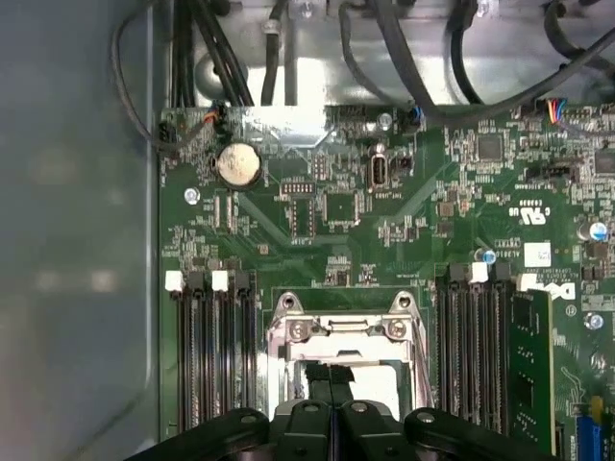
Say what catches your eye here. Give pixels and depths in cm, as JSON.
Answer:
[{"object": "cpu", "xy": [384, 379], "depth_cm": 17.7}]

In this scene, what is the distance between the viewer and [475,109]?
0.19 m

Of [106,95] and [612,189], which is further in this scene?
[612,189]

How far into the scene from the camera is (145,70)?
0.586 ft

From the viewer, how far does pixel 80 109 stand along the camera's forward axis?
0.13 metres

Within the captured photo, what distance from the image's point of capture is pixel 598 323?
18.6 cm

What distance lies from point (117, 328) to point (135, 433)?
0.165 ft

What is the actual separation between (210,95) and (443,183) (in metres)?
0.13

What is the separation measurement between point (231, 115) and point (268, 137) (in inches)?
0.86

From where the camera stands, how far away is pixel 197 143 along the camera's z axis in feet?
0.62

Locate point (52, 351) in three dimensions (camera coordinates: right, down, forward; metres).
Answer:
(-0.076, 0.034, 0.112)

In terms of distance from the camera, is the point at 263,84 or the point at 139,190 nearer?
the point at 139,190

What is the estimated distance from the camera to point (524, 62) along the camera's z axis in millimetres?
206

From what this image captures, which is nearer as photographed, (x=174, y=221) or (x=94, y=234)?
(x=94, y=234)

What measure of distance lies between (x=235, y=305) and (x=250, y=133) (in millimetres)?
85

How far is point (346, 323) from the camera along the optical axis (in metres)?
0.18

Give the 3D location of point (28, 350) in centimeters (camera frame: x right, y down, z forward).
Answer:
(-7.6, 3.1, 10.3)

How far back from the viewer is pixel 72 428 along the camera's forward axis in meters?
0.12
